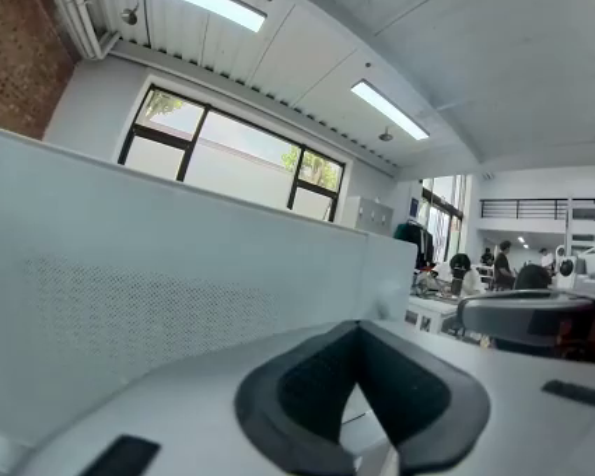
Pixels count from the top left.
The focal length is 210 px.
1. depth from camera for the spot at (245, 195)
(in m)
3.17
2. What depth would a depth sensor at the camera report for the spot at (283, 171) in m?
3.36
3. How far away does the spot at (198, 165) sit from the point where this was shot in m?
2.83
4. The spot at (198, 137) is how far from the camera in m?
2.77
